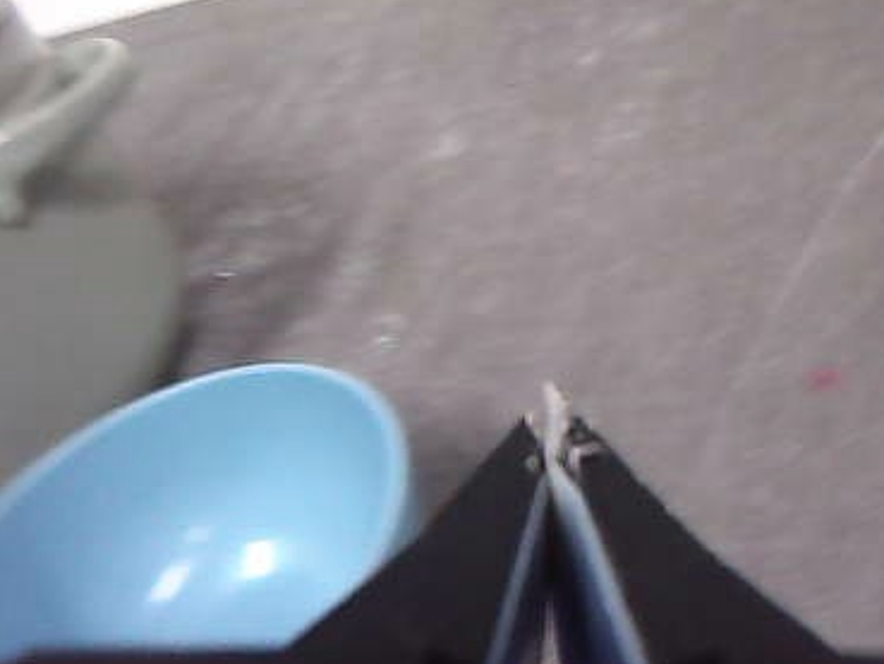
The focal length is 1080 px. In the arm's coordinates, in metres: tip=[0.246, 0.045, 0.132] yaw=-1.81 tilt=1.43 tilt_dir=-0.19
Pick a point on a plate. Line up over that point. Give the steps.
Plate: pixel (161, 526)
Going straight down, the gripper lands: below the picture
Error right in the picture: about -0.137 m
Error up in the picture: about 0.113 m
Picture right, in the arm's axes = (cos(yaw), sin(yaw)) = (cos(-1.81), sin(-1.81)) = (-0.237, -0.972)
Picture up, in the arm's axes = (-sin(yaw), cos(yaw)) = (0.972, -0.237)
Move = error right * picture right + error up * picture up = -0.137 * (-0.237, -0.972) + 0.113 * (0.972, -0.237) = (0.142, 0.106) m
Goal = tip + move = (0.246, 0.045) + (0.142, 0.106) = (0.388, 0.151) m
Distance to move = sqrt(0.142^2 + 0.106^2) = 0.177 m
Already lined up (within 0.02 m)? 0.177 >= 0.02, so no
